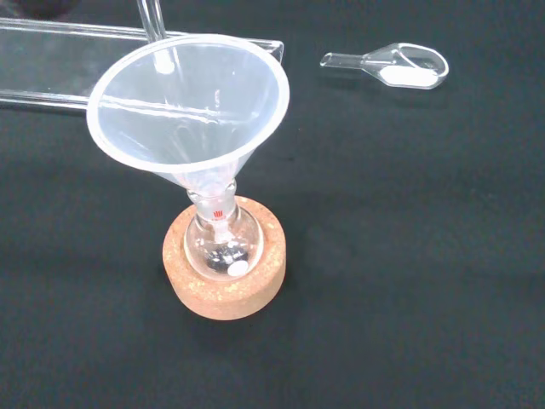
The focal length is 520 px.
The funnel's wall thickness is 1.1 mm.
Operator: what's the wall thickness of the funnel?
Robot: 1.1 mm
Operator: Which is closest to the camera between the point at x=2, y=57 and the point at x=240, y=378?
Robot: the point at x=240, y=378
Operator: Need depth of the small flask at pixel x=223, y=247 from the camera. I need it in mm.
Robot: about 315 millimeters
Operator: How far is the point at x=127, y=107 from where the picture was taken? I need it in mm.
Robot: about 252 millimeters
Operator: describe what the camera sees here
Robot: A translucent plastic funnel sits in a round-bottom flask held by a cork ring on a black surface, with a clear tray and a small glass vessel holding something white behind it.
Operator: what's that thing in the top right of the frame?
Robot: It's a small clear glass scoop-like vessel with a narrow tubular end and something white in it.
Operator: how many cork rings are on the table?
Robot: Just one
